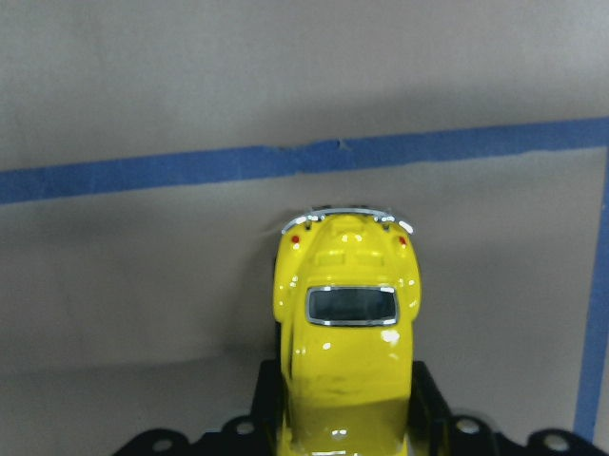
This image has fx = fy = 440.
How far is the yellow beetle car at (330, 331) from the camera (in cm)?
13.5
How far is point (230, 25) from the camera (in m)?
0.124
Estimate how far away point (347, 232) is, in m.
0.138
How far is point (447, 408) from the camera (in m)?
0.124
